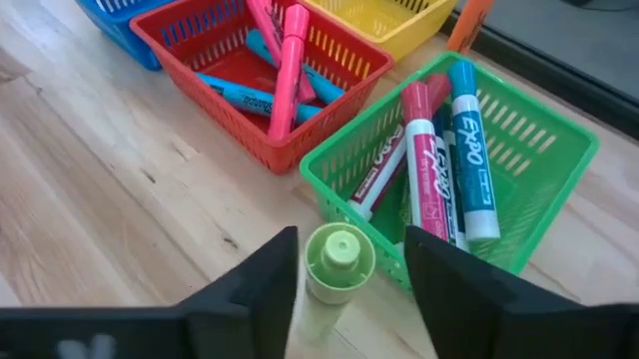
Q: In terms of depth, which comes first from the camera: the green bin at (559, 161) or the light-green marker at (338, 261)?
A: The light-green marker
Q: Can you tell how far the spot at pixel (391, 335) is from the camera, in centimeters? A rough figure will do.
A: Approximately 18 cm
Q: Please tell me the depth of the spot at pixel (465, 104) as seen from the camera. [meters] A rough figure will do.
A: Approximately 0.21 m
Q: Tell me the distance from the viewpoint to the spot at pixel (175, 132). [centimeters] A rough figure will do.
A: Approximately 25 cm
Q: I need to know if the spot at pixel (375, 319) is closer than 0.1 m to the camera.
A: Nope
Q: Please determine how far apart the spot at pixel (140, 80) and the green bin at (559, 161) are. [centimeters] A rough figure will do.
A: Approximately 32 cm
